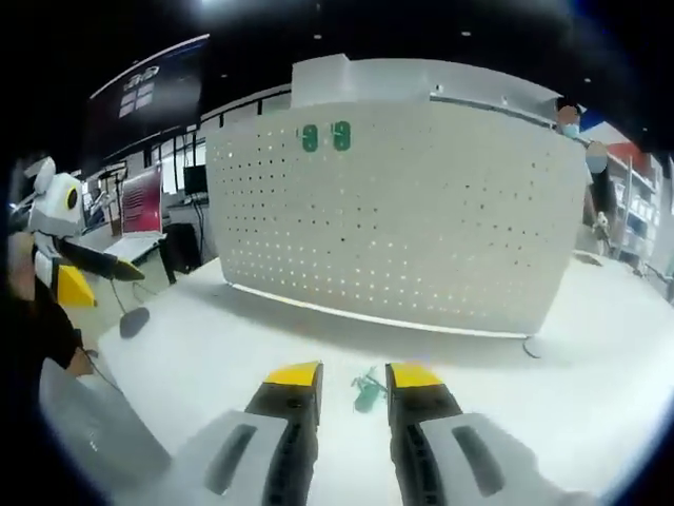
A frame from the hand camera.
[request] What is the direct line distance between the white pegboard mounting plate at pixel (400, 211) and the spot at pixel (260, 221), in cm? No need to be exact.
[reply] 26 cm.
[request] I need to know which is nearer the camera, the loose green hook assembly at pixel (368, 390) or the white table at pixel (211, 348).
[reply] The loose green hook assembly.
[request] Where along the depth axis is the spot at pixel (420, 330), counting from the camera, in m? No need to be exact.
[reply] 0.37 m.
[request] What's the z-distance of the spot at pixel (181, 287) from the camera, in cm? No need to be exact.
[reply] 48 cm.
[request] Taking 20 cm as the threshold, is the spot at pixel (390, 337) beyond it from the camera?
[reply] Yes.
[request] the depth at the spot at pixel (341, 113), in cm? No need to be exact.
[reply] 27 cm.
